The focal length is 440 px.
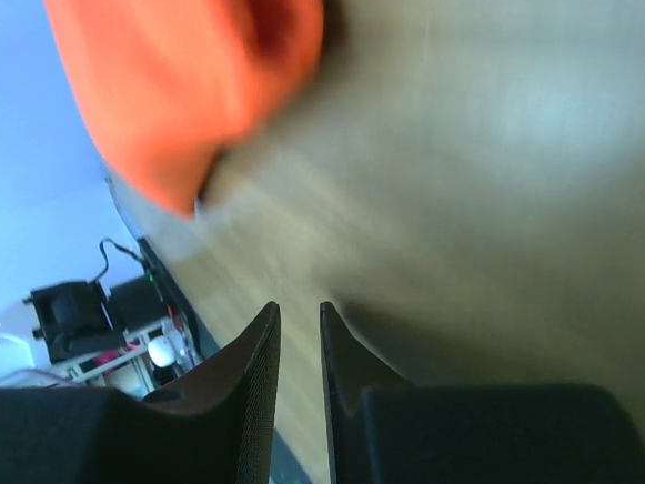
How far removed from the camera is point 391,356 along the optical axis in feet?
0.44

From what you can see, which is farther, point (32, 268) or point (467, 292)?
point (32, 268)

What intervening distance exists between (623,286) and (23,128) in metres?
0.77

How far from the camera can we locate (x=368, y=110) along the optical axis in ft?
0.33

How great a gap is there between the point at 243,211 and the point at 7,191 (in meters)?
0.64

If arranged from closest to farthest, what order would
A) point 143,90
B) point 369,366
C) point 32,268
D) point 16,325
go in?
point 369,366 → point 143,90 → point 16,325 → point 32,268

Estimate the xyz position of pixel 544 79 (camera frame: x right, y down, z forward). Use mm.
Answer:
(32, -24, 64)

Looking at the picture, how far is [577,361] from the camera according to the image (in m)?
0.08

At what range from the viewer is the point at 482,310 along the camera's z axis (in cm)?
9.3

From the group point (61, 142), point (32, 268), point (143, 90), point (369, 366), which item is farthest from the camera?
point (32, 268)

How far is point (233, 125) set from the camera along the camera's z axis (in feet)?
0.38

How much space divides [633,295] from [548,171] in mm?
22

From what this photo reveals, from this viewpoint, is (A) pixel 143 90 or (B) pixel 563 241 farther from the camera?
(A) pixel 143 90

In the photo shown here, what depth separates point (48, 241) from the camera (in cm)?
72.2

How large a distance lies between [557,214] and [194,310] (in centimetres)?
42.1

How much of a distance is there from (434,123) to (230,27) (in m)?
0.05

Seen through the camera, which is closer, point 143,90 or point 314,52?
point 314,52

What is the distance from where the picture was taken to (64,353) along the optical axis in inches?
18.40

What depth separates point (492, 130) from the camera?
75 mm

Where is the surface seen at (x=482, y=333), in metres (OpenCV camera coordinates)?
(0.035, 0.020, 0.095)

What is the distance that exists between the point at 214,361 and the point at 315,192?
62mm

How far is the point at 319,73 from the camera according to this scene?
0.11 m

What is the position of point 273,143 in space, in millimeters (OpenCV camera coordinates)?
(-16, -33, 147)
